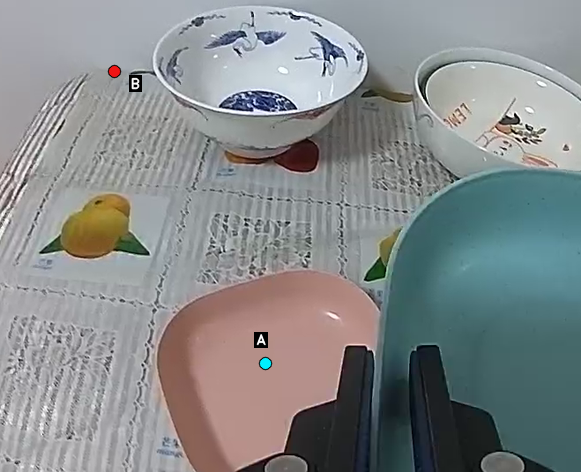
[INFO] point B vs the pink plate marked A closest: The pink plate marked A.
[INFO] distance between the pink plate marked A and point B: 14.9 inches.
